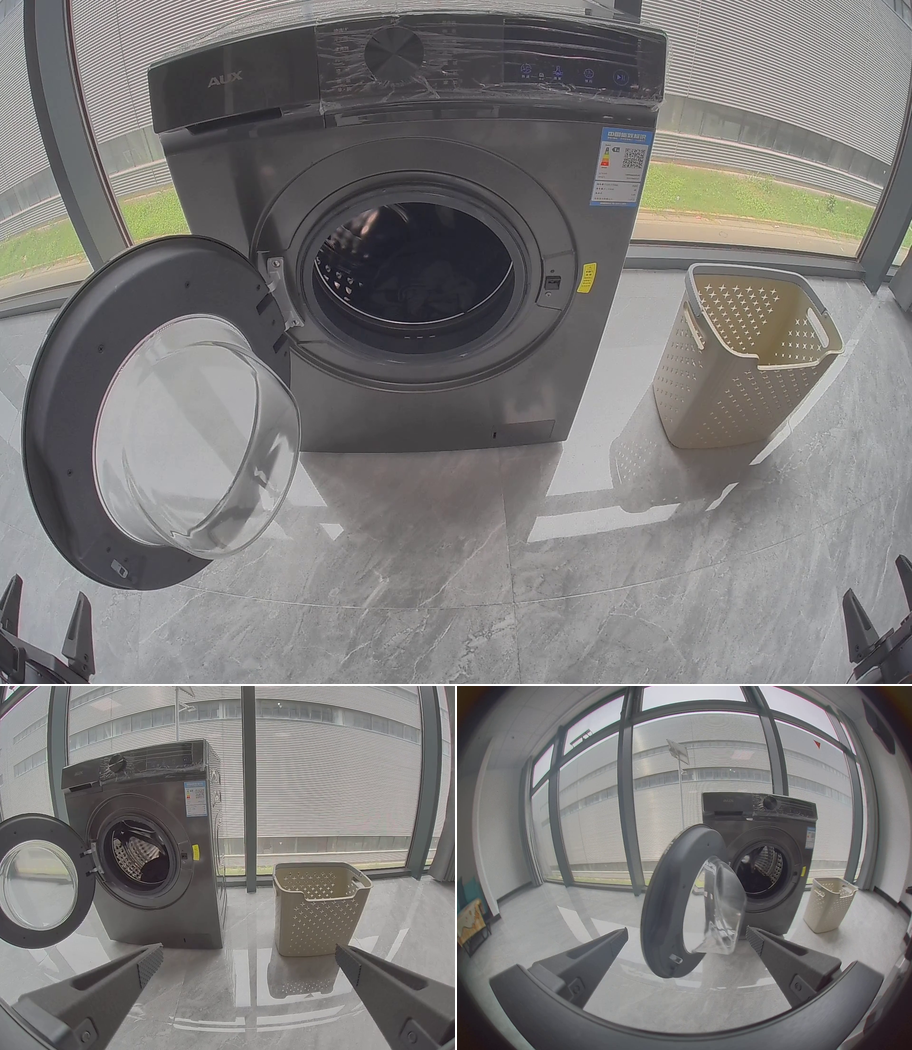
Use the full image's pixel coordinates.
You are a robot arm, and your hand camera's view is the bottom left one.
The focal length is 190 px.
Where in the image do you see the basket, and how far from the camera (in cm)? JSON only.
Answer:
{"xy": [319, 907], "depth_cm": 61.0}

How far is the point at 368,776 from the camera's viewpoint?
98.4cm

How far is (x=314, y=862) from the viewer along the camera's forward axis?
80.7 cm

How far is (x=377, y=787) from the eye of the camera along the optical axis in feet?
3.31

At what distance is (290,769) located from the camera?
1.02 meters

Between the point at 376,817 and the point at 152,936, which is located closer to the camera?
the point at 152,936

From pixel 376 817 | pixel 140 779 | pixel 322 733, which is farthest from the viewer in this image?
pixel 376 817

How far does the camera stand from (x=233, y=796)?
3.688 feet

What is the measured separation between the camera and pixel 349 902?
58.9 centimetres

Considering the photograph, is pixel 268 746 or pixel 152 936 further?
pixel 268 746

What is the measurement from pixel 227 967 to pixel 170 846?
53.3 centimetres

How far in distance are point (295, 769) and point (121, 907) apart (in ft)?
3.98

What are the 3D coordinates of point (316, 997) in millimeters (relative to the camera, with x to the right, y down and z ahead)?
(307, 477, 553)

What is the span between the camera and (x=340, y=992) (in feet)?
1.79

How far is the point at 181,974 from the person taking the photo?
27.72 inches

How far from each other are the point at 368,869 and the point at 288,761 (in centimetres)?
109.6

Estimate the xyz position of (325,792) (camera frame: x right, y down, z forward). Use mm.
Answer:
(640, -493, 1068)

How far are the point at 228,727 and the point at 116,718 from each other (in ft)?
2.63
